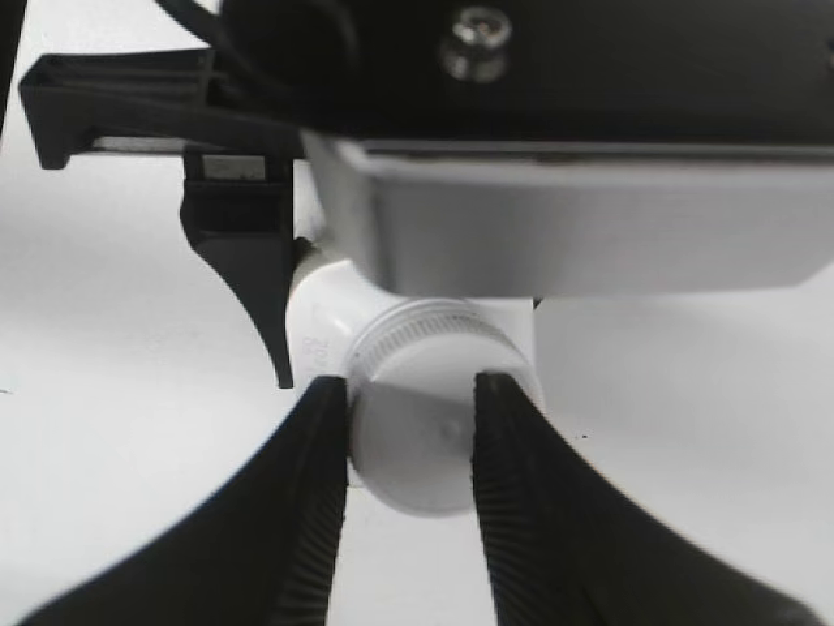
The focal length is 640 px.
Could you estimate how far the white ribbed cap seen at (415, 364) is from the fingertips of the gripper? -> 12 millimeters
